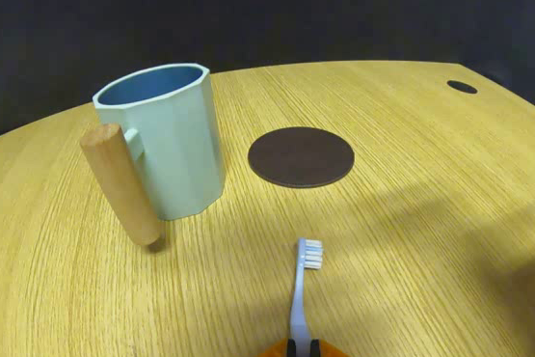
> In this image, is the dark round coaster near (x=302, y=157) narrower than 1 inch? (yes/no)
No
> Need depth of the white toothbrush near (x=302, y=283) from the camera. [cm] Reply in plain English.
The white toothbrush near (x=302, y=283) is at a depth of 14.1 centimeters.
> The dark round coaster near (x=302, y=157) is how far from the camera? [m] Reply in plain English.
Looking through the camera, the dark round coaster near (x=302, y=157) is about 0.210 meters away.
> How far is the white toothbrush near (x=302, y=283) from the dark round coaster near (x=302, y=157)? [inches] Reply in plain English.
Between the white toothbrush near (x=302, y=283) and the dark round coaster near (x=302, y=157), the distance is 4.2 inches.
